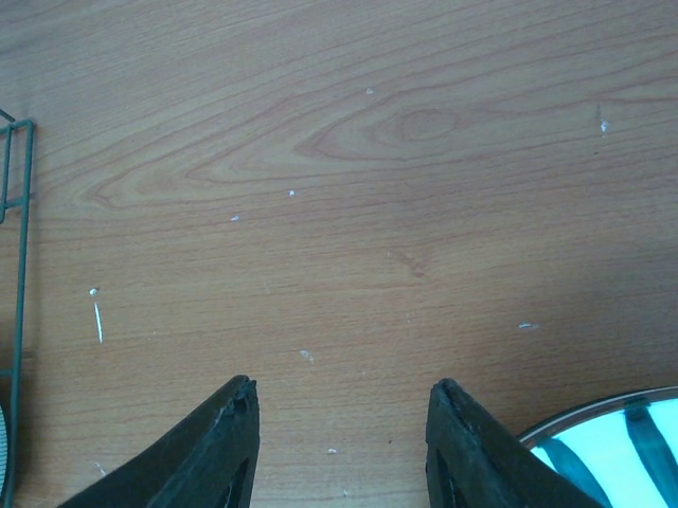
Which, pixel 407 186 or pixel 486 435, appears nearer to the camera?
pixel 486 435

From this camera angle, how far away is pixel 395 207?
0.207 m

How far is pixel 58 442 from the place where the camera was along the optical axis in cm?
23.6

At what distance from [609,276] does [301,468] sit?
0.165 metres

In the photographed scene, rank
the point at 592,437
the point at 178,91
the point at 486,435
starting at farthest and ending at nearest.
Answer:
the point at 178,91 → the point at 592,437 → the point at 486,435

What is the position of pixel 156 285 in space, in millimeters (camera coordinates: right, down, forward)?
(-105, 19, 237)

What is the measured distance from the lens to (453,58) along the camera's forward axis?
0.698ft

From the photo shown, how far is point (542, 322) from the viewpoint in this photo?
0.591ft

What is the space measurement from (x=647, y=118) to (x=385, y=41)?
132 mm

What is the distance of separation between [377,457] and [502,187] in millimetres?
138

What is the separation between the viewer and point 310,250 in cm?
21.6

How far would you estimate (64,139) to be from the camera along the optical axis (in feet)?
0.911

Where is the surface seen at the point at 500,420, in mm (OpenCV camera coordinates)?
(70, 73, 178)

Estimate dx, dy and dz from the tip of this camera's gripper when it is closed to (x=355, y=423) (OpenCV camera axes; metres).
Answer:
(0.006, 0.048, 0.099)

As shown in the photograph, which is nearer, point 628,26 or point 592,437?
point 592,437

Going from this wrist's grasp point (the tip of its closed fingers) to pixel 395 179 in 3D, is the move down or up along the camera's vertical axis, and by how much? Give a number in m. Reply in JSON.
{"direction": "up", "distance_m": 0.069}

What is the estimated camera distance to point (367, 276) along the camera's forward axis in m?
0.205

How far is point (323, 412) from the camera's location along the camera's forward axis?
0.199 meters

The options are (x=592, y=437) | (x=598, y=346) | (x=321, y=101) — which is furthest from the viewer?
(x=321, y=101)

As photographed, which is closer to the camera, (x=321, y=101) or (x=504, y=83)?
(x=504, y=83)

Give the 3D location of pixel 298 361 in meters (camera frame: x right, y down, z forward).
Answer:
(-0.020, 0.055, 0.207)

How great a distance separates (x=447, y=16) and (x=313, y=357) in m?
0.191

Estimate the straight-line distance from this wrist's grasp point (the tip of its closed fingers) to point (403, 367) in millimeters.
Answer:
104

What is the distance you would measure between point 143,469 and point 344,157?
0.608 feet

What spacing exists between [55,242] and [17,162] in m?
0.074

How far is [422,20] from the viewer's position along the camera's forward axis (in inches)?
8.71

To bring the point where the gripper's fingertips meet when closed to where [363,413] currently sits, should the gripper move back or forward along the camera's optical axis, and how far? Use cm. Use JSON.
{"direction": "forward", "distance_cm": 9.8}
